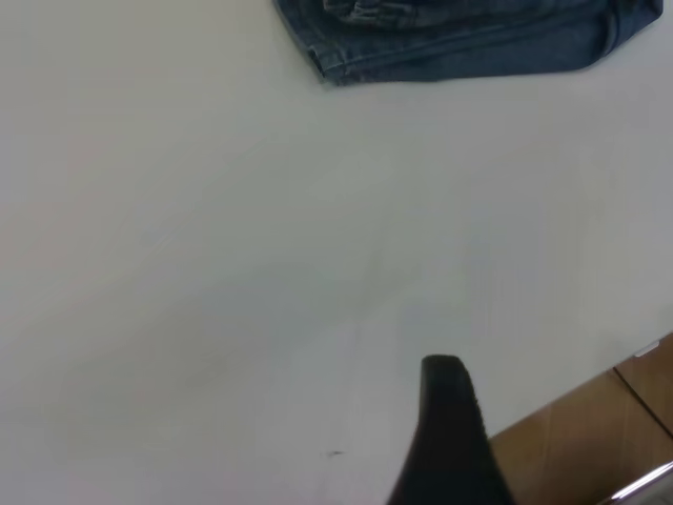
**Based on this photo, what's the distance between the surface at (310,286) and the surface at (213,127)?**
approx 5.6 inches

**What's the z-distance of the surface at (428,439) from the camera?**
It's roughly 3.7 inches from the lens.

**What is the distance between the camera and the surface at (53,230)?**
Close to 17.1 inches.

**How far is the surface at (416,173) from me, looking through this camera?**
It's roughly 18.0 inches from the lens.

**how much further is the surface at (213,127) than the surface at (75,452) from the cam**
Roughly 3.5 inches farther from the camera.

